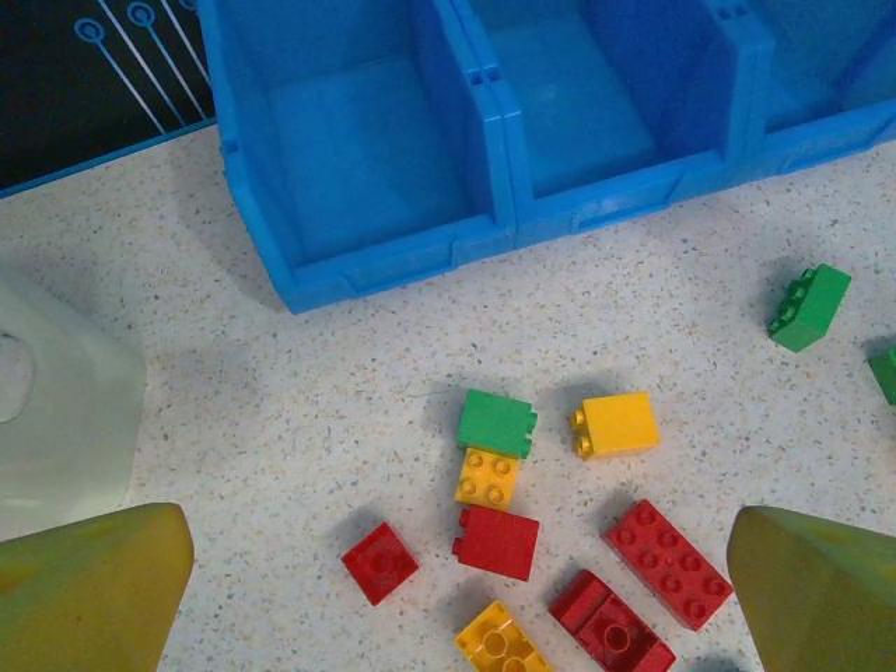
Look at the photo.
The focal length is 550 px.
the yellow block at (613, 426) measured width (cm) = 3.2
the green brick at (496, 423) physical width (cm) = 4.0
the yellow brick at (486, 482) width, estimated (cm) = 3.1
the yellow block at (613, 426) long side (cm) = 4.6
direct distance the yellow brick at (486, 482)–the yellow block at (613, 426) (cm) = 8.0
